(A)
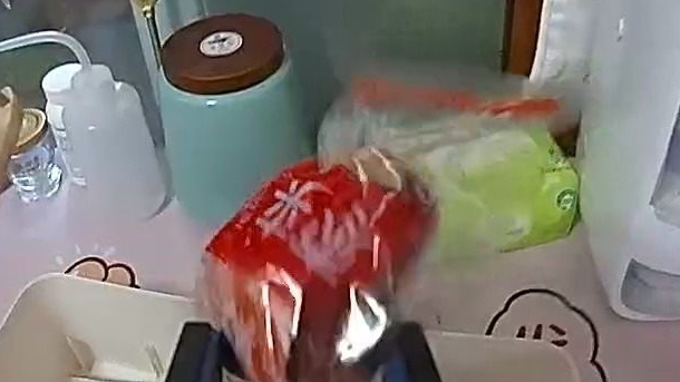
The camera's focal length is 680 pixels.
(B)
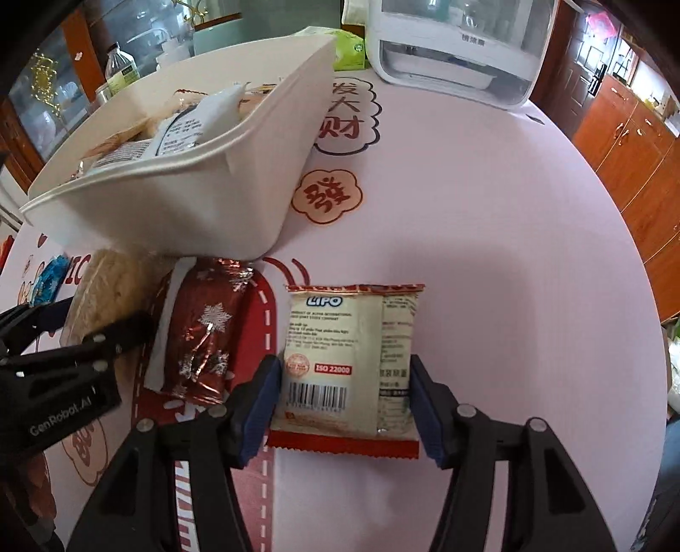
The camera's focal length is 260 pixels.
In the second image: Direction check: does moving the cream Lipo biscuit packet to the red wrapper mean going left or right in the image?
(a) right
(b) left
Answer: (b) left
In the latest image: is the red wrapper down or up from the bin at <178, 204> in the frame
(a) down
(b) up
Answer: (a) down
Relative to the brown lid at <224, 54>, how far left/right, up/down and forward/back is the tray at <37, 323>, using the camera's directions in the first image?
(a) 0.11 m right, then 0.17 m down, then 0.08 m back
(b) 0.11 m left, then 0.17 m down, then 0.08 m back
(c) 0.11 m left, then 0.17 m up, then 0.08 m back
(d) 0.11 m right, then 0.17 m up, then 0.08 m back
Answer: (b) 0.11 m left, then 0.17 m down, then 0.08 m back
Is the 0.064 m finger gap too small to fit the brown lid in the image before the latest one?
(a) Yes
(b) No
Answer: (a) Yes
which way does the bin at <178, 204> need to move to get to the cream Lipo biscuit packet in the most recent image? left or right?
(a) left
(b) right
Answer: (b) right
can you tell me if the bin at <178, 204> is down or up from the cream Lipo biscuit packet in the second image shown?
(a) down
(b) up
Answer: (b) up
